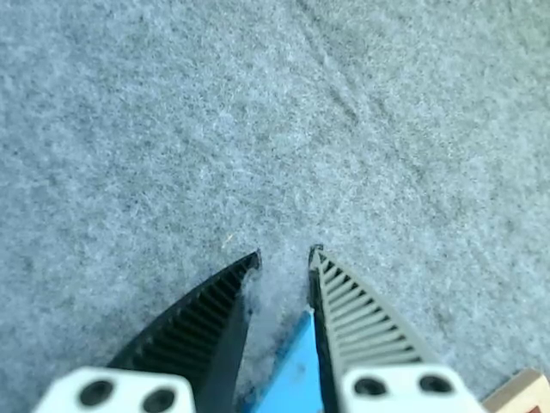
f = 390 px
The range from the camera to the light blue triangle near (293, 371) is thirteen centimetres.
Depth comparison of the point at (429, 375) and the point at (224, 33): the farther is the point at (224, 33).
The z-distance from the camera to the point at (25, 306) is twelve centimetres.
